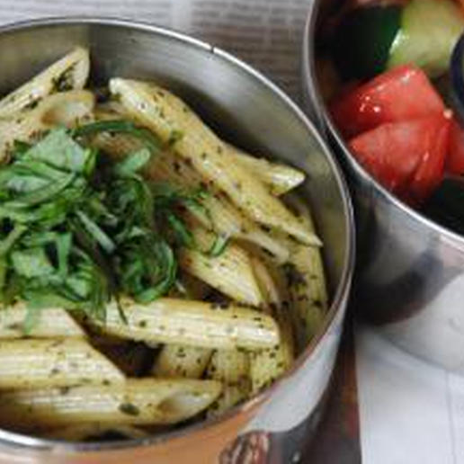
**Report the depth value at the penne pasta seen at (205, 154).**
about 371 mm

**Report the depth value at point (419, 230).**
about 355 mm

**Report the depth value at point (102, 350).**
about 349 mm

**Report the depth value at point (144, 124).**
about 372 mm

**Report the depth value at point (291, 25).**
about 433 mm

